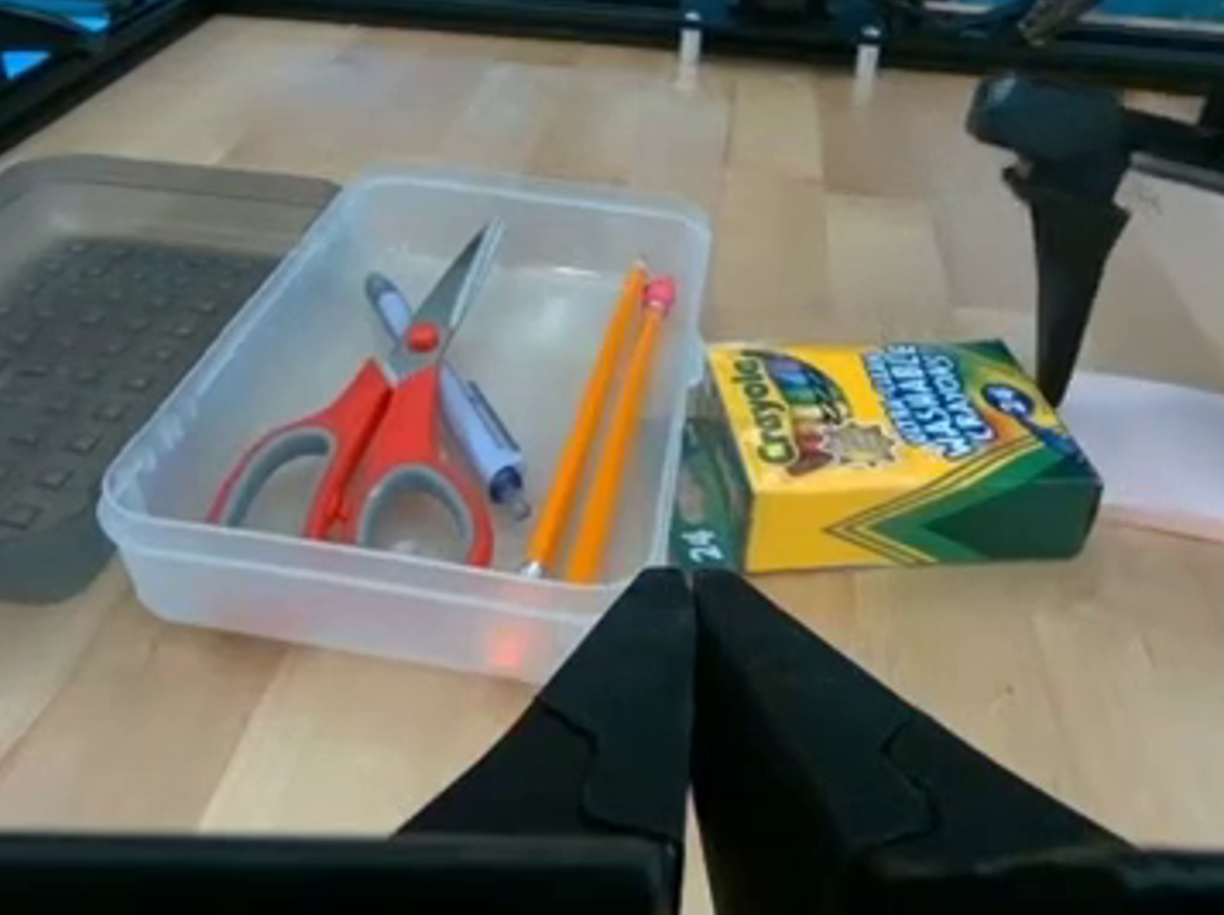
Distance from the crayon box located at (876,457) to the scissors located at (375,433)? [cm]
Approx. 14.1 cm.
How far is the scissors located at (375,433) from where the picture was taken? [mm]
Approx. 322 mm.
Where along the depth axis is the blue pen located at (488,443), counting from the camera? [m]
Approx. 0.315 m.
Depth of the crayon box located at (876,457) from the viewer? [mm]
Approx. 301 mm.
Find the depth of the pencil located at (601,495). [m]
Approx. 0.308 m.
